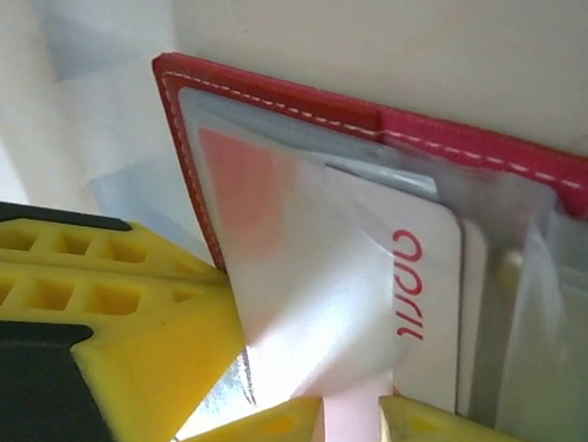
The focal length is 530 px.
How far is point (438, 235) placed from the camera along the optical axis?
0.225 feet

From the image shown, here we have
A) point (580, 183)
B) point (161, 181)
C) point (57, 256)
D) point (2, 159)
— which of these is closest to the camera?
point (580, 183)

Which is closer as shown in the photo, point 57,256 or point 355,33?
point 355,33

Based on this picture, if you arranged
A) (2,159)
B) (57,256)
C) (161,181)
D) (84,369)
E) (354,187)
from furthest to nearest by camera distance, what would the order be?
(2,159)
(161,181)
(57,256)
(84,369)
(354,187)

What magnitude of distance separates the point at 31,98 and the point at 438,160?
0.202 m

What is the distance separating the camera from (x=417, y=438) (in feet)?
0.236

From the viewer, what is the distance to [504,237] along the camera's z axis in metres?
0.061

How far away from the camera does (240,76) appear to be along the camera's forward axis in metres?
0.091

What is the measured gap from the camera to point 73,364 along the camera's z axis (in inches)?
3.91

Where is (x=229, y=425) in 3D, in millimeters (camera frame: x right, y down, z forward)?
(-9, 30, 79)

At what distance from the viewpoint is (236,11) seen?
0.088 meters

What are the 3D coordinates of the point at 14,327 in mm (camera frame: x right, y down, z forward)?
(-50, 19, 100)

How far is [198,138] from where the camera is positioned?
4.06 inches

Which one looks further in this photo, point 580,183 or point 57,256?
point 57,256

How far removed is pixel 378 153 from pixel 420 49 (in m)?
0.015

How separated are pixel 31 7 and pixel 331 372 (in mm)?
144

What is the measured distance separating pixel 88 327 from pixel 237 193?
0.038 m

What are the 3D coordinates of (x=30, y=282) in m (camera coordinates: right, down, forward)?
(-0.053, 0.013, 0.113)

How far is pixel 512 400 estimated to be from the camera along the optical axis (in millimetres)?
71

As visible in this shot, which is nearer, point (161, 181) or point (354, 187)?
point (354, 187)

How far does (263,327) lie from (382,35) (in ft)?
0.237

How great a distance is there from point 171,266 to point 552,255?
92mm

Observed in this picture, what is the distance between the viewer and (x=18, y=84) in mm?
229
